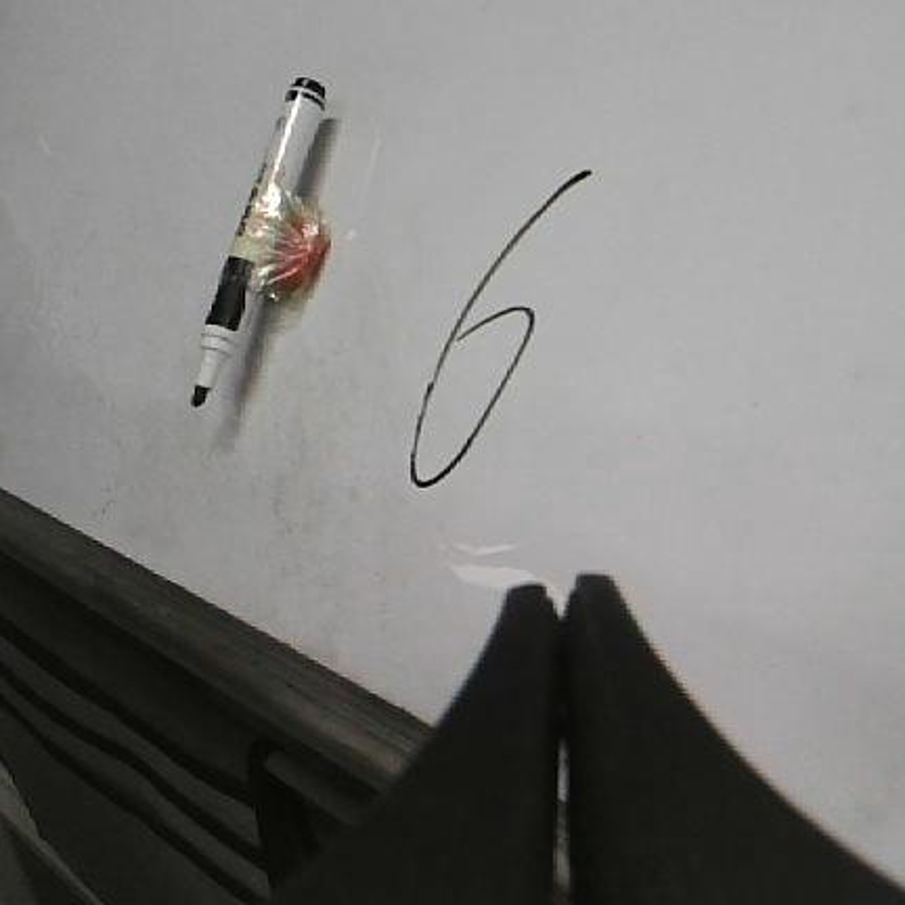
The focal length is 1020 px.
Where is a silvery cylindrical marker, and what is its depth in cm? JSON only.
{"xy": [304, 103], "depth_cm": 41.3}
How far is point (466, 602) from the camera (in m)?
0.316
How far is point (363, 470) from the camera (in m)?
0.358
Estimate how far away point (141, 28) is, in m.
0.554
